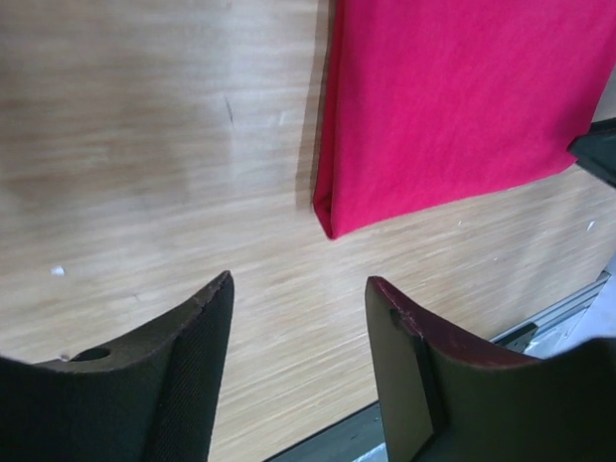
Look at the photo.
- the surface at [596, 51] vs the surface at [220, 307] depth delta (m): 0.131
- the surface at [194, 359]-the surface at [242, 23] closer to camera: surface at [194, 359]
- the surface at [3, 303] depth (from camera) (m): 0.157
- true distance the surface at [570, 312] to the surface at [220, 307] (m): 0.712
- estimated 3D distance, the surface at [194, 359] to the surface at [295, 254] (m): 0.137
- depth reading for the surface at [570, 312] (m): 0.646
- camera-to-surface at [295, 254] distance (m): 0.230
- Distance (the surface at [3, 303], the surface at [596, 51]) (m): 0.362
